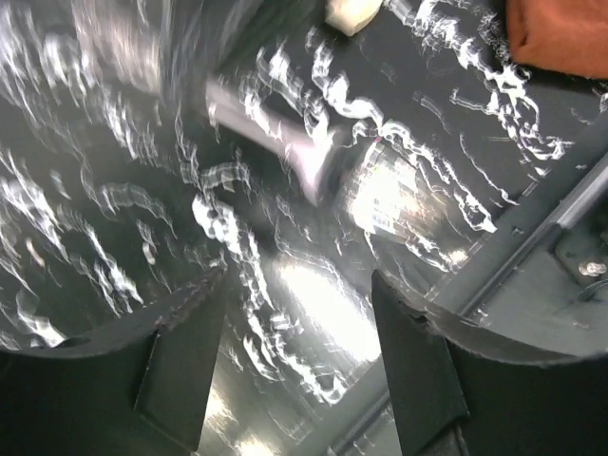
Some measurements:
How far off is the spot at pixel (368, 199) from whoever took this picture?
345 millimetres
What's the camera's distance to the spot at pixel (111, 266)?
311 millimetres
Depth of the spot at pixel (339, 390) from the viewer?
314 millimetres
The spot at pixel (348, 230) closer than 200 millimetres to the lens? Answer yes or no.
no
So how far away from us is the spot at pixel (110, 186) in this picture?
322 millimetres
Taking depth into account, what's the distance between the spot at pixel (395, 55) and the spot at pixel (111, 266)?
336 millimetres
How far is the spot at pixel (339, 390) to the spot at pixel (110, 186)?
266 millimetres
